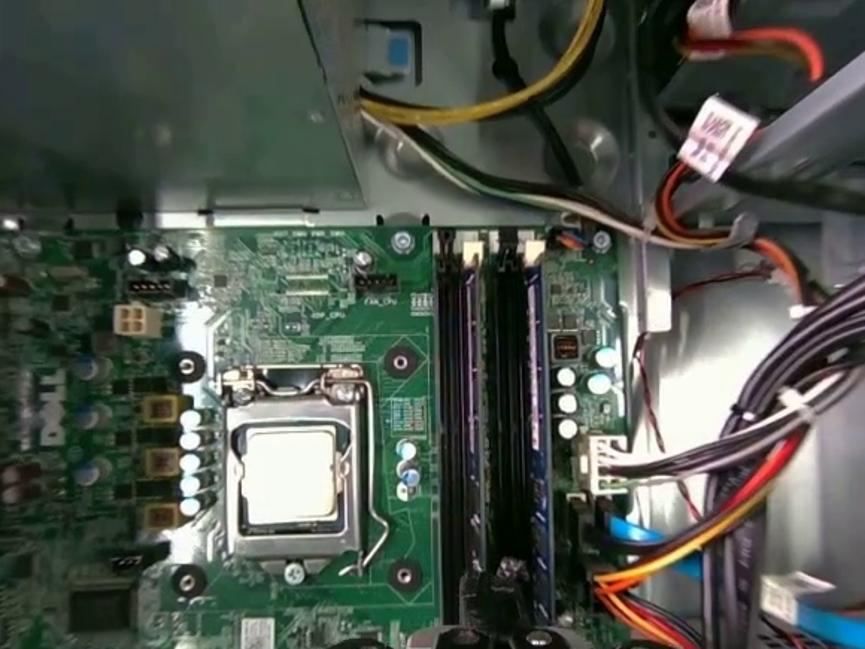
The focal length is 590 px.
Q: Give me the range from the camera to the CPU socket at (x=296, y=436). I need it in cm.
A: The CPU socket at (x=296, y=436) sits about 20.4 cm away.
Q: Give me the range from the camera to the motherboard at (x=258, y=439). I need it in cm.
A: The motherboard at (x=258, y=439) sits about 20.3 cm away.
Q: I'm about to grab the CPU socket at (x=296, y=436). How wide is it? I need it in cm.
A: Roughly 4.6 cm.
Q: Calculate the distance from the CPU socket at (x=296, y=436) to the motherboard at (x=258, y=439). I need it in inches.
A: My estimate is 0.5 in.
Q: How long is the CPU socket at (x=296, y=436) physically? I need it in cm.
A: 6.7 cm end to end.
